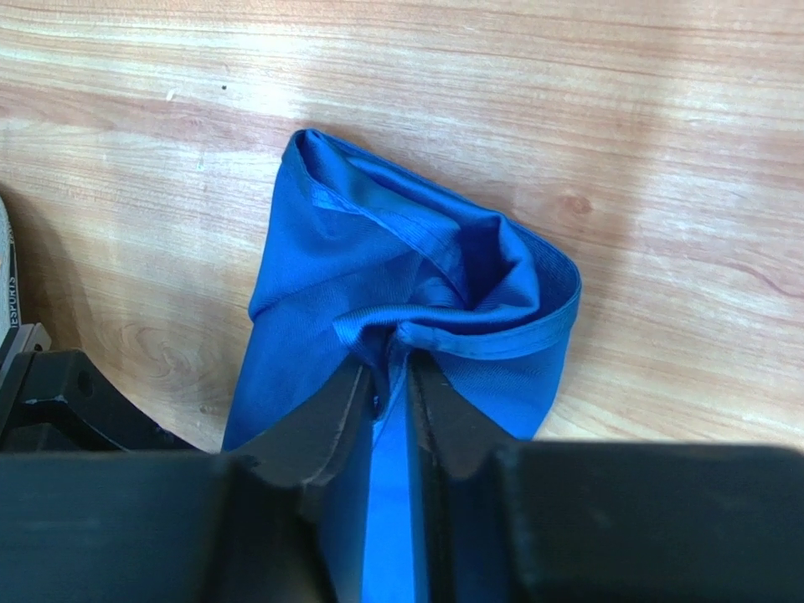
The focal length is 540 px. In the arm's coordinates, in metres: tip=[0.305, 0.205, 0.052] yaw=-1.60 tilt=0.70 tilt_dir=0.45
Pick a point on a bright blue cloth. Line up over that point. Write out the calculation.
Bright blue cloth: pixel (401, 270)
Going straight down, the gripper lands at: (386, 361)
Error right in the image ~ -0.005 m (measured in the arm's xy plane; from this camera angle, the point appears right of the landing spot)
Error up in the image ~ 0.021 m
Image right, in the arm's axes = (cos(yaw), sin(yaw)) = (cos(-1.60), sin(-1.60)) = (-0.029, -1.000)
Image up, in the arm's axes = (-sin(yaw), cos(yaw)) = (1.000, -0.029)
Move = error right * image right + error up * image up = -0.005 * (-0.029, -1.000) + 0.021 * (1.000, -0.029) = (0.021, 0.004) m
New position = tip + move = (0.305, 0.205) + (0.021, 0.004) = (0.326, 0.209) m
Distance to move = sqrt(0.021**2 + 0.004**2) = 0.021 m
Lined up before the move (within 0.02 m)? 0.021 >= 0.02, so no
